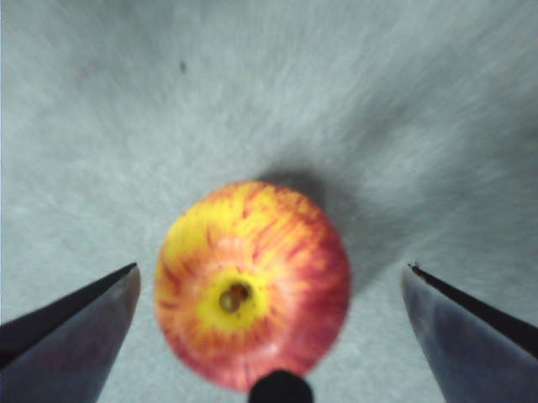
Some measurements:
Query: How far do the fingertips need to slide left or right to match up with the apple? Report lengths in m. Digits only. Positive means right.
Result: -0.007
